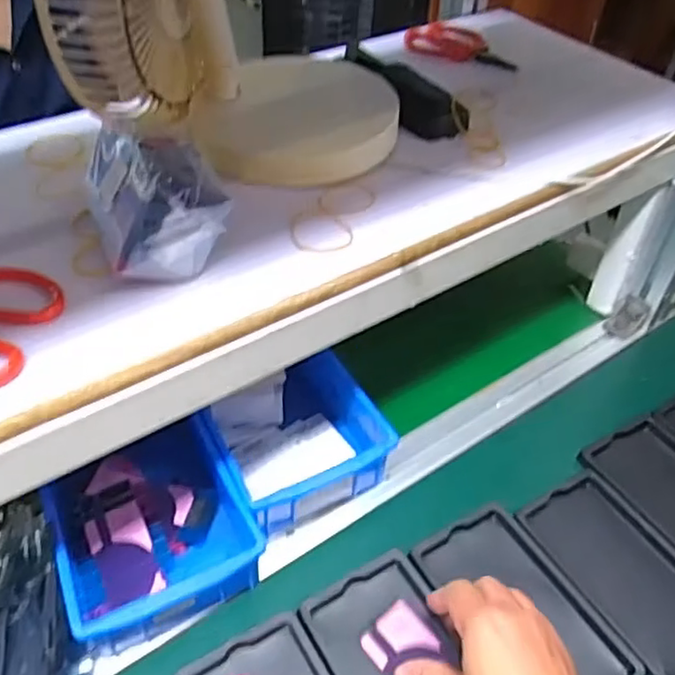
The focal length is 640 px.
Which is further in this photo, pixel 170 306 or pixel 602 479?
pixel 602 479

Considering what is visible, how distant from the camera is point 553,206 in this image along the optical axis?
1.645 ft

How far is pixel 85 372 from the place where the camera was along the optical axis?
0.371 meters

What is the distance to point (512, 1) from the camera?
2123 mm

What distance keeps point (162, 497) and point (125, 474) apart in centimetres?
3.8

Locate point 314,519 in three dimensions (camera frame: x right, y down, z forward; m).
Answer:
(-0.019, 0.151, 0.536)

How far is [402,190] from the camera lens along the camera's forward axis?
477mm

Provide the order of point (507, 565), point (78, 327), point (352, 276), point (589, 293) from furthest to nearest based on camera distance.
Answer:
point (589, 293) > point (507, 565) > point (352, 276) > point (78, 327)

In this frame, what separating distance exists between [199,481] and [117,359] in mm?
193

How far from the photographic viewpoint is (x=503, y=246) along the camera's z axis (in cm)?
49.7

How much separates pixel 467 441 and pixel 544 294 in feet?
1.187

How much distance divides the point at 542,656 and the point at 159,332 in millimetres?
292

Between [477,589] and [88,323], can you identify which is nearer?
[88,323]

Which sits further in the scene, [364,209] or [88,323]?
[364,209]

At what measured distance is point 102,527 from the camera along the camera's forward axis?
50.0cm

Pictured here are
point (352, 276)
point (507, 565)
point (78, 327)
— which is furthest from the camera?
point (507, 565)

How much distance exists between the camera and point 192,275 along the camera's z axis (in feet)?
1.291

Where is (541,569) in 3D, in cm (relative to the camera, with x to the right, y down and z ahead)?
(15.9, 18.2, 50.4)

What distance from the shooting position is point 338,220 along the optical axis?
0.449 meters

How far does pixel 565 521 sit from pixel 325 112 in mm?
386

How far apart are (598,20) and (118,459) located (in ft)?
7.985

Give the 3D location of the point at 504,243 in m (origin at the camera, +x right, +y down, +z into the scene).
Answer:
(0.128, -0.072, 0.496)

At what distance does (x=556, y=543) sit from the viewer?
516 millimetres
